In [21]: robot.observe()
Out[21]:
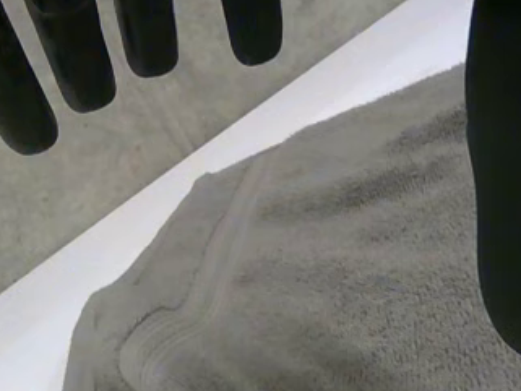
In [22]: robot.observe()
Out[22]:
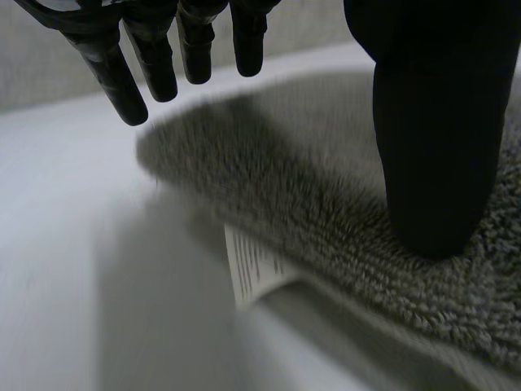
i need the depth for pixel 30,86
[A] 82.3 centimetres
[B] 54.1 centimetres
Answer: B
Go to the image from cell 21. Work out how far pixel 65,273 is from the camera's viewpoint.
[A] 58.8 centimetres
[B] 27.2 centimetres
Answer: A
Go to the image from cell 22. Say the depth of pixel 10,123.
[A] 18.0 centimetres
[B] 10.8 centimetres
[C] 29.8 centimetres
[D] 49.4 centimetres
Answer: D
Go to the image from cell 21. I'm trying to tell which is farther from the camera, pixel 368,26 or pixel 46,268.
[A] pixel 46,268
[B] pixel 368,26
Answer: B
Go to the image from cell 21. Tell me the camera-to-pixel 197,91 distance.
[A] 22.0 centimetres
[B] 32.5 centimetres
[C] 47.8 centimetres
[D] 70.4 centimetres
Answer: D
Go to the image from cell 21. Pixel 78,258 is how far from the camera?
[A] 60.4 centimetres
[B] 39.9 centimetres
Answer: A
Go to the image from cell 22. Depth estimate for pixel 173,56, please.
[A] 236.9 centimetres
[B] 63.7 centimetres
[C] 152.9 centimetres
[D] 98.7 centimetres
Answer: B
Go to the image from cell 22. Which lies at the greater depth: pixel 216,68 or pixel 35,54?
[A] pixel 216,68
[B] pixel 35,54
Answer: A
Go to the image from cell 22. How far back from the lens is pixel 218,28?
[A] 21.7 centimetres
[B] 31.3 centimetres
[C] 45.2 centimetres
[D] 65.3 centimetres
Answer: D
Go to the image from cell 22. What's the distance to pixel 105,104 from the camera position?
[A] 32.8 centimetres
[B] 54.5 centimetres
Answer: B
